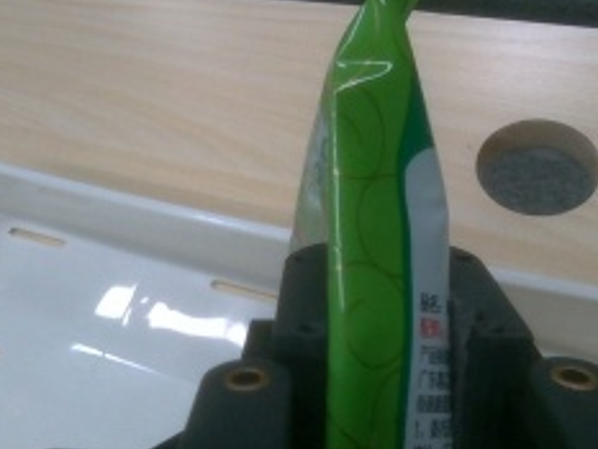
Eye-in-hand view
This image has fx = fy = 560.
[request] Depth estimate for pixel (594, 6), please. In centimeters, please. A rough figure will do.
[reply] 96
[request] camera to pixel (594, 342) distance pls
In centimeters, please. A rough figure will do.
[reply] 18
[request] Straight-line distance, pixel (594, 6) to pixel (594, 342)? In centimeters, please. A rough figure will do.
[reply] 98
